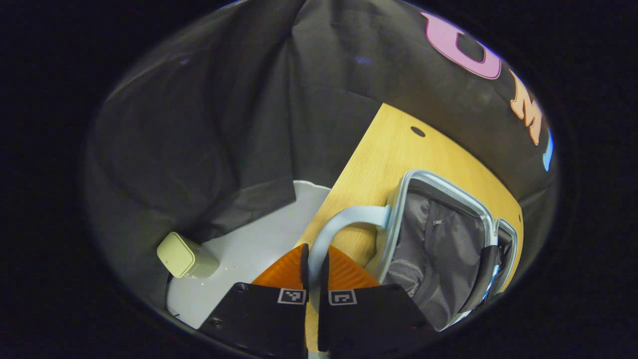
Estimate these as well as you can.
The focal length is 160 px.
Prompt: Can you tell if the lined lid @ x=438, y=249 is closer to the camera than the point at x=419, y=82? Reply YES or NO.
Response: YES

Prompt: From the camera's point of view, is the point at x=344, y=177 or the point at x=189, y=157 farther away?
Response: point at x=189, y=157

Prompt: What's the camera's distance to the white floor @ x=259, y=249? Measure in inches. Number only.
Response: 28.9

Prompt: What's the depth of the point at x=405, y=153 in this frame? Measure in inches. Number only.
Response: 13.0

